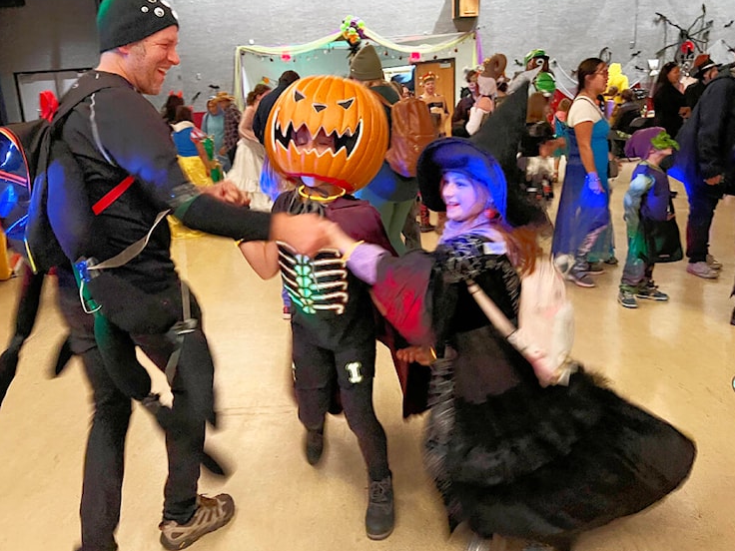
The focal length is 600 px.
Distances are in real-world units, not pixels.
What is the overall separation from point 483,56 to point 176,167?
1001cm

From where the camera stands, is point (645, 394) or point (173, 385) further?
point (645, 394)

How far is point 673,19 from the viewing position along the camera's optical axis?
34.4ft

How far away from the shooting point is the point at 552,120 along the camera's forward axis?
496 cm

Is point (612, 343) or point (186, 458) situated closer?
point (186, 458)

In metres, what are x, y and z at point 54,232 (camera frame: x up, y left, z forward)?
(0.11, 0.80, 1.49)

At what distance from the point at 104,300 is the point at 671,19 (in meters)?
11.6

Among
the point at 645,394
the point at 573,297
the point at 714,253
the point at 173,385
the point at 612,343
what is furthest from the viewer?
the point at 714,253

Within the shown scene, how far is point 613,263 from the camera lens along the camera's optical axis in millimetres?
4786

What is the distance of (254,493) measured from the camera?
222cm

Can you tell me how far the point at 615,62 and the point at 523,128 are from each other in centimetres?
1018

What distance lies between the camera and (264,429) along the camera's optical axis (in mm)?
2623

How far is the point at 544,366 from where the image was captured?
1710 mm

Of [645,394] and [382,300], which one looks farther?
[645,394]

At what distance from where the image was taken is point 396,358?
6.91 ft

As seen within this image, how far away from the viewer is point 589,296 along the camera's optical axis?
4.10m

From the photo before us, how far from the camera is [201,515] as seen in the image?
200 cm

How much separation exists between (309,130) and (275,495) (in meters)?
1.34

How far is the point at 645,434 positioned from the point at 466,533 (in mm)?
643

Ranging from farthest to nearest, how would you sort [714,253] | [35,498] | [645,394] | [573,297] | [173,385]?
[714,253] → [573,297] → [645,394] → [35,498] → [173,385]

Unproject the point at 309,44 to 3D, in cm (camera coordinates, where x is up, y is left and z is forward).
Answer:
(369, 93, 939)

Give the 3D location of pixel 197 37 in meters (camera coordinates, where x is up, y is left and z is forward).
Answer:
(3.52, 2.52, 8.61)

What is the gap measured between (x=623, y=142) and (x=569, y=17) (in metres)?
4.02
